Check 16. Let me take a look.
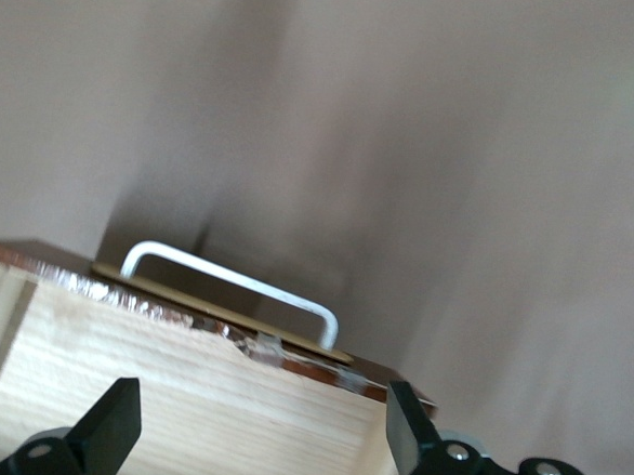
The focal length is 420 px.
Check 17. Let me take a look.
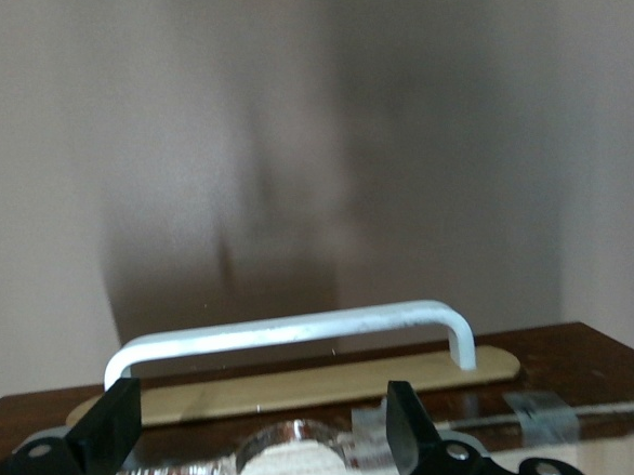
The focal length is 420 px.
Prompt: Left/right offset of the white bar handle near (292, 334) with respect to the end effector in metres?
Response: Right 0.011 m

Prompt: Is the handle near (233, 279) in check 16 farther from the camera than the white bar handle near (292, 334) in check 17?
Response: Yes

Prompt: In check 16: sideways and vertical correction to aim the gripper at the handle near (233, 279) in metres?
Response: Left 0.033 m, up 0.013 m

